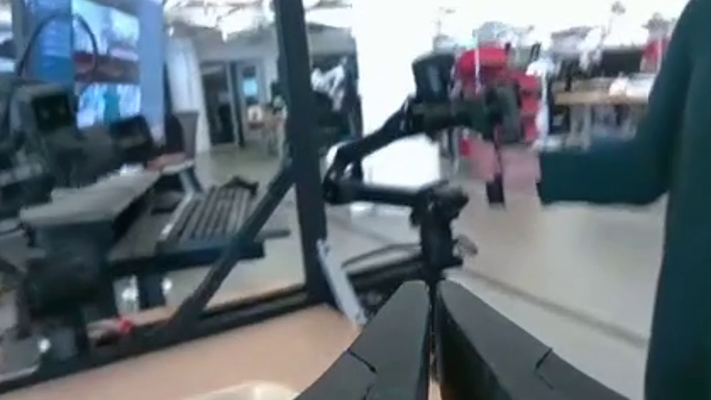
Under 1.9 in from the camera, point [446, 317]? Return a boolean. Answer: False
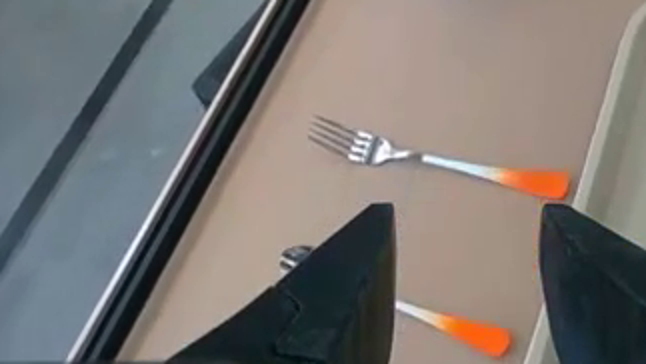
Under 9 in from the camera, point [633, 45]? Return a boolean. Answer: False
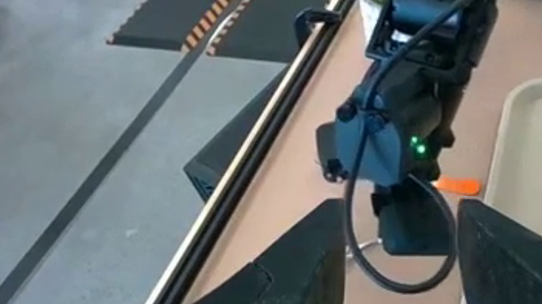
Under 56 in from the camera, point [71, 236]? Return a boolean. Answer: False
